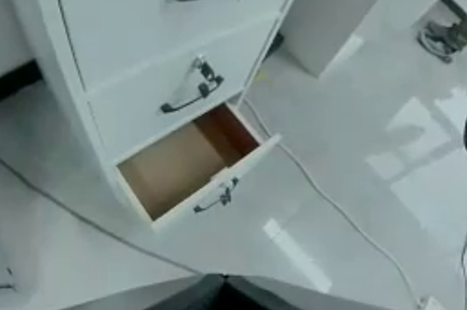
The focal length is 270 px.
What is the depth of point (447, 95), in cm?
124.8
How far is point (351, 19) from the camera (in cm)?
78.5
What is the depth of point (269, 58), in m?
1.007
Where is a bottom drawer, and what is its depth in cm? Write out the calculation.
Position in the image: (189, 173)
Edge pixels: (135, 205), (254, 136)
Size in pixels = sqrt((254 - 135)**2 + (205 - 136)**2) = 138 px
Physical size ~ 30.5 cm
Distance = focal length * physical size / size in pixels = 270 * 30.5 / 138 = 59.7 cm
